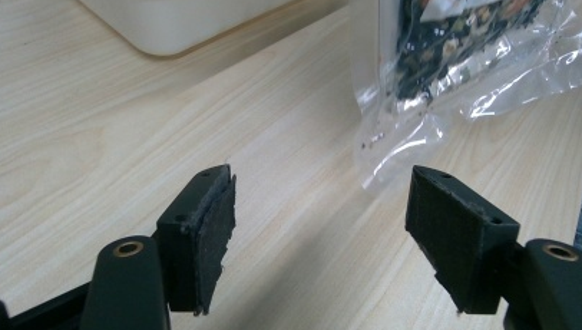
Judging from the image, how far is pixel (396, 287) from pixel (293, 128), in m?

0.110 meters

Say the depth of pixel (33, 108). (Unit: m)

0.178 meters

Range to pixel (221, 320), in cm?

13.4 centimeters

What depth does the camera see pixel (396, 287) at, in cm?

15.5 centimeters

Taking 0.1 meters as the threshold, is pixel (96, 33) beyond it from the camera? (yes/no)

yes

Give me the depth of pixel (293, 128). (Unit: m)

0.202 meters

